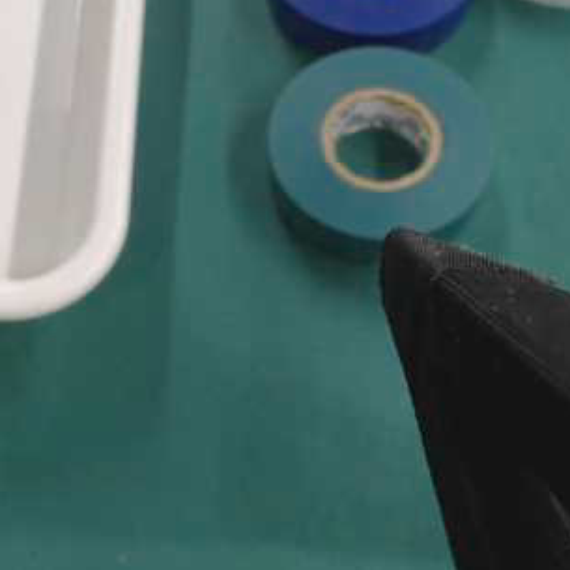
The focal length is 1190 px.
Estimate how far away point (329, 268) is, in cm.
37.8
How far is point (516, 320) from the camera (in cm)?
12.2
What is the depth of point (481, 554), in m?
0.131
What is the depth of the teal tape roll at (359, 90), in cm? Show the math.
Real size ≈ 7.2 cm
Edges: (275, 180), (483, 109)
Size in pixels = √((483 − 275)² + (180 − 109)²) = 220 px
Depth = focal length × real size ÷ size in pixels = 1190 × 7.2 ÷ 220 = 38.9 cm
